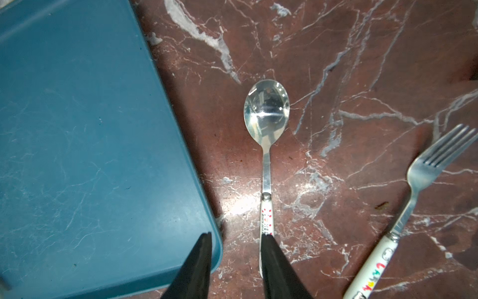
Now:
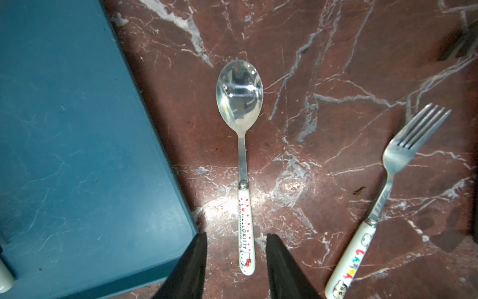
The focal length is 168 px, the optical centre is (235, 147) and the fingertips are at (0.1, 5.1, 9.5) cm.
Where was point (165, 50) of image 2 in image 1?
[196, 68]
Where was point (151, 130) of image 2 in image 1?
[182, 143]
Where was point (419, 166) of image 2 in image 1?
[445, 184]
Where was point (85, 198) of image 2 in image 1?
[118, 203]
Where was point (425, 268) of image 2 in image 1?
[446, 284]
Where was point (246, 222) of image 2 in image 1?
[268, 231]
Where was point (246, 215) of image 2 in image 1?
[268, 225]
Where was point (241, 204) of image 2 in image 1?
[264, 214]
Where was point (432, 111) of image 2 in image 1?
[462, 131]
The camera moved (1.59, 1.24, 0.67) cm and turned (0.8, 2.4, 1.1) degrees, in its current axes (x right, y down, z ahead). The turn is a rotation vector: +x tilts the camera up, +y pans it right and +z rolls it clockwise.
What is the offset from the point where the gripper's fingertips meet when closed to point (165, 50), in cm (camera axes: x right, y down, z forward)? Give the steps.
Match in image 1: (196, 68)
Lens distortion: small
With the camera's turn undone = (196, 68) rotated by (-0.8, -2.4, -1.1) degrees = (187, 71)
Disparity in x = 187 − 165 = 22 px
Pixels from centre = 187 − 235 = -48 px
Depth = (focal length × move right − pixels from centre × move ahead) / disparity = (168 × 1.59 − (-48) × 0.67) / 22 = (267.12 − (-32.16)) / 22 = 299.28 / 22 = 13.6 cm
Right of the camera ≈ -5.6 cm
Down from the camera ≈ -7.3 cm
From the fingertips = (right, down, depth) − fingertips = (-5.6, -7.3, 13.6) − (0.1, 5.1, 9.5) = (-5.7, -12.4, 4.1) cm
Between the fingers? no
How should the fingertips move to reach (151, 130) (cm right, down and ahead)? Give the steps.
Match in image 1: (182, 143)
Lens distortion: small
With the camera's turn undone = (182, 143) rotated by (-0.8, -2.4, -1.1) degrees = (174, 146)
Disparity in x = 174 − 151 = 23 px
Pixels from centre = 174 − 235 = -61 px
Depth = (focal length × move right − pixels from centre × move ahead) / disparity = (168 × 1.59 − (-61) × 0.67) / 23 = (267.12 − (-40.87)) / 23 = 307.99 / 23 = 13.4 cm
Right of the camera = (x − centre x) × depth / focal length = (151 − 235) × 13.4 / 168 = -6.7 cm
Down from the camera = (y − centre y) × depth / focal length = (130 − 147) × 13.4 / 168 = -1.4 cm
From the fingertips = (right, down, depth) − fingertips = (-6.7, -1.4, 13.4) − (0.1, 5.1, 9.5) = (-6.8, -6.5, 3.9) cm
Between the fingers? no
